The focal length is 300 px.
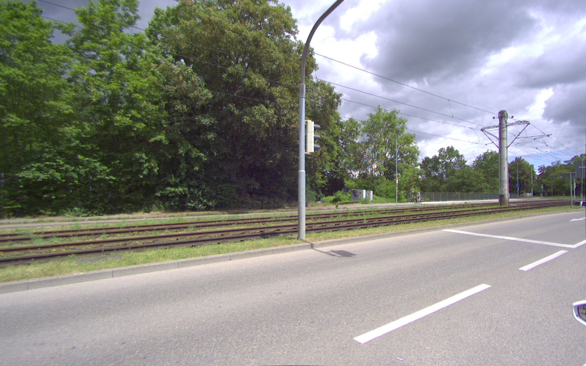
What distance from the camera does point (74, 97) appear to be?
19.7 m

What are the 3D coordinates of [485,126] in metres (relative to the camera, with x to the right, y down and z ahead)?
(18.35, -5.49, 28.98)

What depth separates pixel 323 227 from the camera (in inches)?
423

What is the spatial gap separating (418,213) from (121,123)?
17.5 meters

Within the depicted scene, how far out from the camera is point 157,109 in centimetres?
1928

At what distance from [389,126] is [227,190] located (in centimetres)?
2788

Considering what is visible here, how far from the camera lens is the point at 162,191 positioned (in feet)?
64.9

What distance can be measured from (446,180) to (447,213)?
58.6m

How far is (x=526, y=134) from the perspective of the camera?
26.5 meters

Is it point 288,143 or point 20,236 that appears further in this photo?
point 288,143

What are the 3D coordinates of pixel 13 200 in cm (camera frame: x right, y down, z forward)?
(-1496, 77, 1597)

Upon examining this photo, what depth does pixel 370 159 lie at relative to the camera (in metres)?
39.2

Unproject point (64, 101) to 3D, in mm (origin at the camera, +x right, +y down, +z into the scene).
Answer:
(-11985, -4179, 15602)

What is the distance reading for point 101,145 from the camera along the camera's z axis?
21.6 m

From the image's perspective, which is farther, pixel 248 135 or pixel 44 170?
pixel 248 135

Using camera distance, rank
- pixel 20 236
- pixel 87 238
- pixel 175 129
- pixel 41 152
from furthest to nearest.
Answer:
pixel 175 129 > pixel 41 152 > pixel 20 236 > pixel 87 238

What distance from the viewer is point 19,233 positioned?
8.80 meters

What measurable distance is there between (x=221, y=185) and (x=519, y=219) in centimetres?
1735

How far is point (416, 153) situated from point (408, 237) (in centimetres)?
3679

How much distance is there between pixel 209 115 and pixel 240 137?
2.42 m

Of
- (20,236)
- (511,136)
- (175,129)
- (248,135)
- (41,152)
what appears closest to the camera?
(20,236)

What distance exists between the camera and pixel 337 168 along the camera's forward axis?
145 ft

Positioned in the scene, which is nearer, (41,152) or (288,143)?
(41,152)
